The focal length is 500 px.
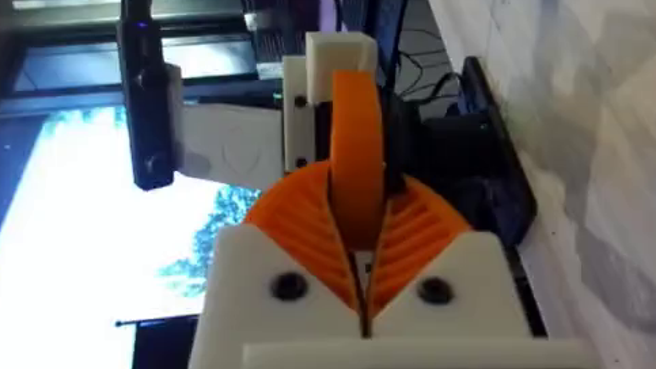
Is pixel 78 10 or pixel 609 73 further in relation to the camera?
pixel 78 10

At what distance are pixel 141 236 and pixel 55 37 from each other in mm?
1849

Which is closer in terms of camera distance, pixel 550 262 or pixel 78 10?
pixel 550 262

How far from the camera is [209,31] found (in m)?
3.572

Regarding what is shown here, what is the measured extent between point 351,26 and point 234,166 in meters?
1.031

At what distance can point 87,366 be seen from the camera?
2.353 meters

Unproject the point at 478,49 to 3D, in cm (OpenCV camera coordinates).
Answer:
(15.8, -14.2, 50.5)

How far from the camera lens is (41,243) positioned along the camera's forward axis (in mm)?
2765

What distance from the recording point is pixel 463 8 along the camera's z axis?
53.7 centimetres

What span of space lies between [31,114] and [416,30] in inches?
100.96

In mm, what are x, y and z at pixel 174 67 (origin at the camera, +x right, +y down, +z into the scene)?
(-111, -85, 362)

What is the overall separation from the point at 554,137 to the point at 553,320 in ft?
0.491

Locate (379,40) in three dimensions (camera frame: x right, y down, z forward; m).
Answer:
(0.127, -0.356, 1.197)

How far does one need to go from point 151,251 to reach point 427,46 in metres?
1.839

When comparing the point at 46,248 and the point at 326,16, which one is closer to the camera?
the point at 326,16

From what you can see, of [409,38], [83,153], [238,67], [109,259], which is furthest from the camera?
[238,67]

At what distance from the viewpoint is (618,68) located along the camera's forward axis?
0.273 m

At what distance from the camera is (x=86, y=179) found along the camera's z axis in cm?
304.8

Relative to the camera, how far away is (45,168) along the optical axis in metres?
3.070

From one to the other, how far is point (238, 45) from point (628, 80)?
3509mm

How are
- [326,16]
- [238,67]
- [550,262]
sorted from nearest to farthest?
[550,262] < [326,16] < [238,67]

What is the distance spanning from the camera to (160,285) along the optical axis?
2.666 metres

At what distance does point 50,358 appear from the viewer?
2.373m
